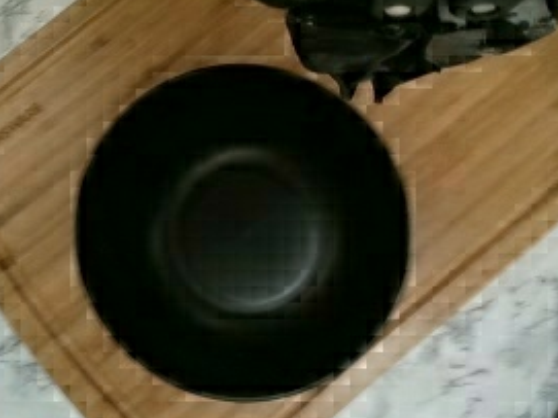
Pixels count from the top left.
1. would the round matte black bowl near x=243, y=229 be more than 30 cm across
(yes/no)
no
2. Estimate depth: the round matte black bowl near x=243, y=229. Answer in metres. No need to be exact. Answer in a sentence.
The range from the camera to the round matte black bowl near x=243, y=229 is 0.38 m.
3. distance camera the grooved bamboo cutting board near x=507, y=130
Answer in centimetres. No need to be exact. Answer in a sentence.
Relative to the camera, the grooved bamboo cutting board near x=507, y=130 sits at a depth of 39 cm.
